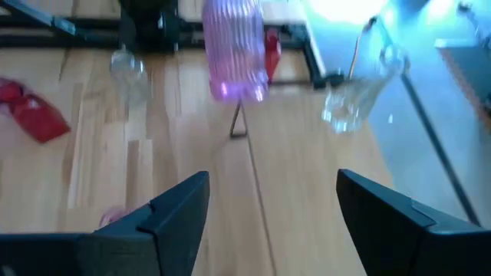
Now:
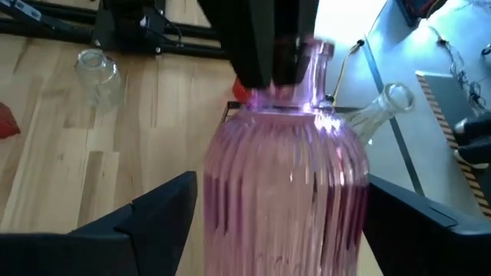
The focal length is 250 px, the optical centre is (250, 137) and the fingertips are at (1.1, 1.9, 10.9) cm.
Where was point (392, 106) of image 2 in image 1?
[388, 72]
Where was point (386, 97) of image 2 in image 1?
[382, 65]
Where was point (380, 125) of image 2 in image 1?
[382, 90]
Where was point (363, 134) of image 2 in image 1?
[366, 100]
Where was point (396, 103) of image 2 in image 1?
[391, 68]
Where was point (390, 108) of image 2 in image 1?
[387, 74]
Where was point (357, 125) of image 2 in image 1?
[361, 93]
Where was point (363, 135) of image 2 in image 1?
[366, 101]
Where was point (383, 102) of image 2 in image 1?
[382, 70]
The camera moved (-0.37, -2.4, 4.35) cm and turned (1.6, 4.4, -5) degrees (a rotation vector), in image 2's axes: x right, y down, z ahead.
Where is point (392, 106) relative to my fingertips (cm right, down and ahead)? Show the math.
In image 1: (388, 72)
Lens distortion: small
Corrected for the turn = (388, 72) rotated by (-1.6, -4.4, 5) degrees = (368, 93)
Disparity in x = 368 - 392 = -24 px
Pixels from centre = 368 - 250 = 118 px
Depth = (focal length × move right - pixels from centre × move ahead) / disparity = (250 × (-0.37) - 118 × 4.35) / (-24) = (-92.5 - 513.3) / (-24) = -605.8 / (-24) = 25.2 cm
Right of the camera ≈ 14.5 cm
Down from the camera ≈ -3.1 cm
Offset = (right, down, depth) - fingertips = (14.5, -3.1, 25.2) - (1.1, 1.9, 10.9) = (13.4, -5.0, 14.3) cm
If I closed now, would that point be between the fingertips? no
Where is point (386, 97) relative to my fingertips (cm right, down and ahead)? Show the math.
In image 1: (382, 65)
Lens distortion: small
Corrected for the turn = (382, 65) rotated by (-1.6, -4.4, 5) degrees = (363, 85)
Disparity in x = 363 - 386 = -23 px
Pixels from centre = 363 - 250 = 113 px
Depth = (focal length × move right - pixels from centre × move ahead) / disparity = (250 × (-0.37) - 113 × 4.35) / (-23) = (-92.5 - 491.55) / (-23) = -584.05 / (-23) = 25.4 cm
Right of the camera = (x - centre x) × depth / focal length = (386 - 250) × 25.4 / 250 = 13.8 cm
Down from the camera = (y - centre y) × depth / focal length = (97 - 137) × 25.4 / 250 = -4.1 cm
Offset = (right, down, depth) - fingertips = (13.8, -4.1, 25.4) - (1.1, 1.9, 10.9) = (12.7, -6.0, 14.5) cm
If I closed now, would that point be between the fingertips? no
